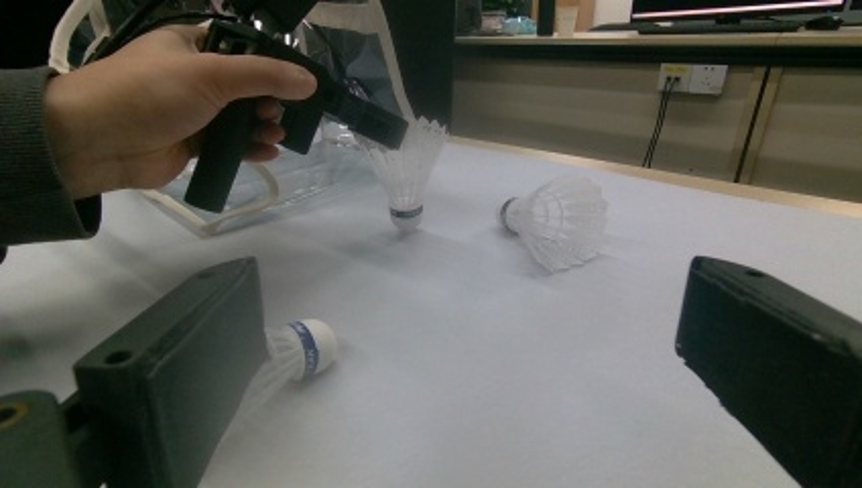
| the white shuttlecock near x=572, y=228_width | 2.6 inches |
